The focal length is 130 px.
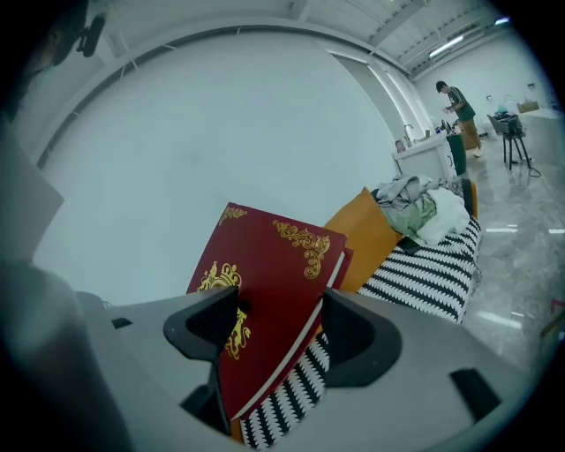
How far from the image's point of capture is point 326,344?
397mm

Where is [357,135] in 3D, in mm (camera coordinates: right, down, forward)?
(609, -727, 880)

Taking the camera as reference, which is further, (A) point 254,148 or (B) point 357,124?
(B) point 357,124

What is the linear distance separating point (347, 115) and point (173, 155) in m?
1.279

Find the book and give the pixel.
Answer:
(264, 264)

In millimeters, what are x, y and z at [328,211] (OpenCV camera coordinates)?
(282, -83, 791)

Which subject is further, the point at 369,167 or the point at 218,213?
the point at 369,167

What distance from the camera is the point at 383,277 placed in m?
0.528

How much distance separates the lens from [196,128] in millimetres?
569

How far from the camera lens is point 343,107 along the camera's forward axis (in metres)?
0.852

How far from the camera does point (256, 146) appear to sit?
2.190 feet

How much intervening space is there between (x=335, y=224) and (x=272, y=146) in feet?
1.780

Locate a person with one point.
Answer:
(458, 109)

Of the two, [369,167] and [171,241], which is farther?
[369,167]

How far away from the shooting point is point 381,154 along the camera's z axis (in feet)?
3.151

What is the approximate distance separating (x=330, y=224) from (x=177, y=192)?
0.767 metres

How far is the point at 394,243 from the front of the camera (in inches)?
24.57

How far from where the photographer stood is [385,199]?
72.1 cm

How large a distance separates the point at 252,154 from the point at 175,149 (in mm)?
432
